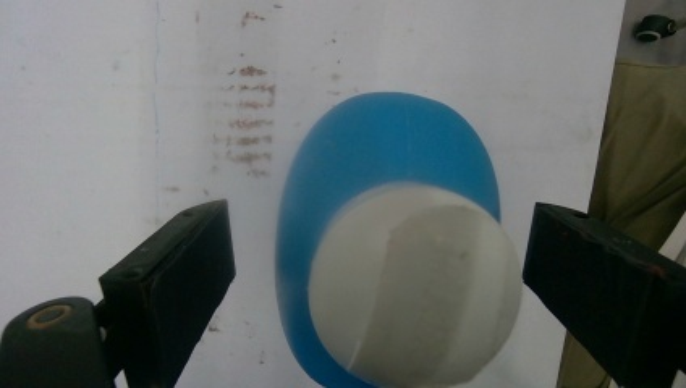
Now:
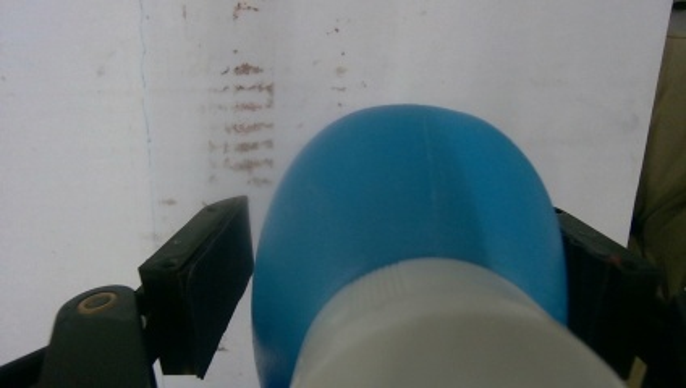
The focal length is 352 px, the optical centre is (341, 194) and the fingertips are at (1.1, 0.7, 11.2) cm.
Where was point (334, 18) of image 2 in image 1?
[331, 30]
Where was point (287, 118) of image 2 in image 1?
[285, 117]
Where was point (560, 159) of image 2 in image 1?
[526, 163]
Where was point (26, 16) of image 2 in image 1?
[50, 12]
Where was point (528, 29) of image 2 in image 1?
[501, 49]
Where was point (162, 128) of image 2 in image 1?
[170, 121]
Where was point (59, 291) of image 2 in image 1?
[59, 268]
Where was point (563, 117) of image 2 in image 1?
[529, 127]
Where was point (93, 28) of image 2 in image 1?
[112, 26]
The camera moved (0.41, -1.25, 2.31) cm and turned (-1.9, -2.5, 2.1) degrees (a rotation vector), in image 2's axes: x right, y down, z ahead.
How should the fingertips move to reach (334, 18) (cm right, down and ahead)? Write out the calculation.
Match in image 1: (331, 30)
Lens distortion: small
With the camera's turn undone = (331, 30) rotated by (1.9, 2.5, -2.1) degrees = (340, 16)
Parallax in x = 340 − 334 = 6 px, too small to triangulate
Depth ≈ 20.6 cm
Right of the camera = (x − centre x) × depth / focal length = (334 − 341) × 20.6 / 352 = -0.4 cm
Down from the camera = (y − centre y) × depth / focal length = (18 − 194) × 20.6 / 352 = -10.3 cm
From the fingertips = (right, down, depth) − fingertips = (-0.4, -10.3, 20.6) − (1.1, 0.7, 11.2) = (-1.5, -11.0, 9.4) cm
Between the fingers? no
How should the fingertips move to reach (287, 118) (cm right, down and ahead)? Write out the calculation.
Match in image 1: (285, 117)
Lens distortion: small
With the camera's turn undone = (285, 117) rotated by (1.9, 2.5, -2.1) degrees = (297, 107)
Parallax in y = 107 − 118 = -11 px
Pixels from centre = 107 − 194 = -87 px
Depth = (focal length × move down − pixels from centre × move ahead) / parallax = (352 × (-1.25) − (-87) × 2.31) / (-11) = (-440 − (-200.97)) / (-11) = -239.03 / (-11) = 21.7 cm
Right of the camera = (x − centre x) × depth / focal length = (287 − 341) × 21.7 / 352 = -3.3 cm
Down from the camera = (y − centre y) × depth / focal length = (118 − 194) × 21.7 / 352 = -4.7 cm
From the fingertips = (right, down, depth) − fingertips = (-3.3, -4.7, 21.7) − (1.1, 0.7, 11.2) = (-4.4, -5.4, 10.5) cm
Between the fingers? no
